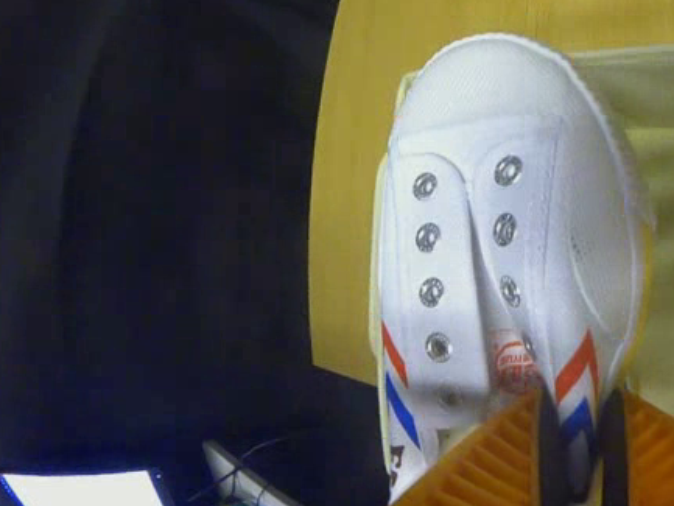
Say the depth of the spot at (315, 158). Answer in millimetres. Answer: Roughly 647 millimetres.
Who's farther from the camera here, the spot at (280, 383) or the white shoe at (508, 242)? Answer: The spot at (280, 383) is the farther one.
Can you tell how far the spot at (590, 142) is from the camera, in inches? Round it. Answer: 5 inches or so.
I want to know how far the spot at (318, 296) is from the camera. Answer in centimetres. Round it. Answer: It's 64 centimetres away.
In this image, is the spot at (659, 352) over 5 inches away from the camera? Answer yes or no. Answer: yes
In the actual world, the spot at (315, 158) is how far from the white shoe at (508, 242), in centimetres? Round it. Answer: Just about 54 centimetres.
